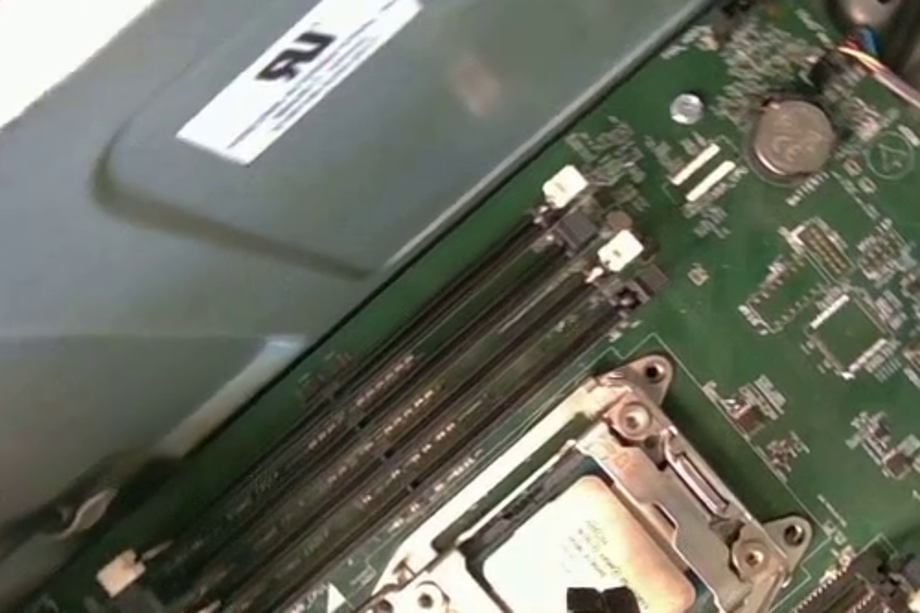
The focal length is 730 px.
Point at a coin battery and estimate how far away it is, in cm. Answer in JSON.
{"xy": [793, 135], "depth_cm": 18.5}
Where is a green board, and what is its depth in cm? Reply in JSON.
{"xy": [781, 343], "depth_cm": 19.1}
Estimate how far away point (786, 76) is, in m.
0.19
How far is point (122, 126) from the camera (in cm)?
6.9
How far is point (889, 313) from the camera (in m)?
0.19
